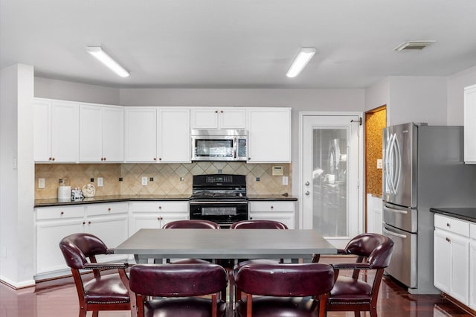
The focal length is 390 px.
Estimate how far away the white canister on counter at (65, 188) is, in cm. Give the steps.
Edges: (65, 177), (64, 202)
Physical size ~ 33.1 cm
Apparent size = sqrt((65 - 64)**2 + (202 - 177)**2) = 25 px
Depth = focal length * physical size / apparent size = 390 * 33.1 / 25 = 516.4 cm
